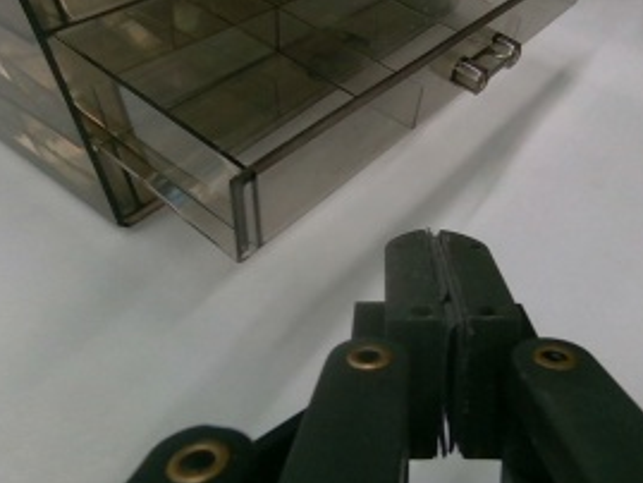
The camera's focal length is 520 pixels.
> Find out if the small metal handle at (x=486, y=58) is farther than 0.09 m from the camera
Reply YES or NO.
YES
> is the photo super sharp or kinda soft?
kinda soft and a bit grainy
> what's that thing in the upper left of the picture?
it's a see-through, smoky plastic organizer with a compartment pulled open.
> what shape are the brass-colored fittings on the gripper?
round, like rings
